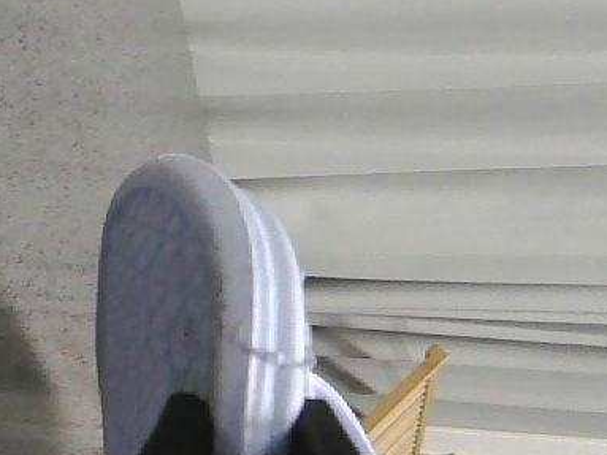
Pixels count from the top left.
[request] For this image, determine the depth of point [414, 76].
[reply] Around 70.0 centimetres.
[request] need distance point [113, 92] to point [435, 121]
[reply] Roughly 36.9 centimetres.
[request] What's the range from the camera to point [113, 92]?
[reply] 46.9 centimetres.
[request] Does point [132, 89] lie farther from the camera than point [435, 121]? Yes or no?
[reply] no
